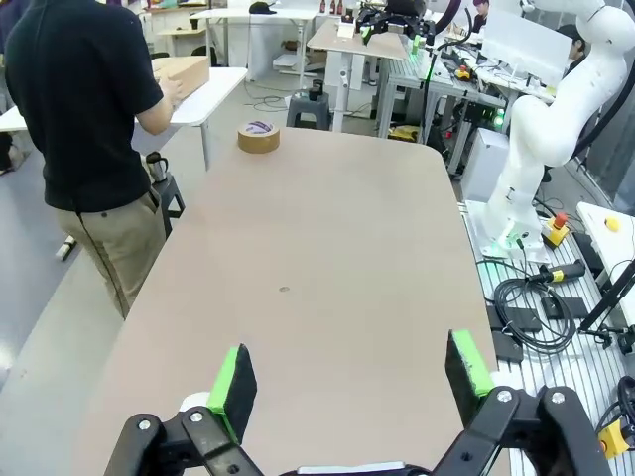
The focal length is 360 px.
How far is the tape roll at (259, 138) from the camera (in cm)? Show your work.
Physical span ≈ 10.5 cm
Edge pixels: (238, 137), (279, 137)
Apparent span = 279 - 238 = 41 px
Depth = focal length * physical span / apparent span = 360 * 10.5 / 41 = 92.2 cm
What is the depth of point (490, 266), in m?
0.88
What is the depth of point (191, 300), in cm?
55.7
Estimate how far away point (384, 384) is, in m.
0.48
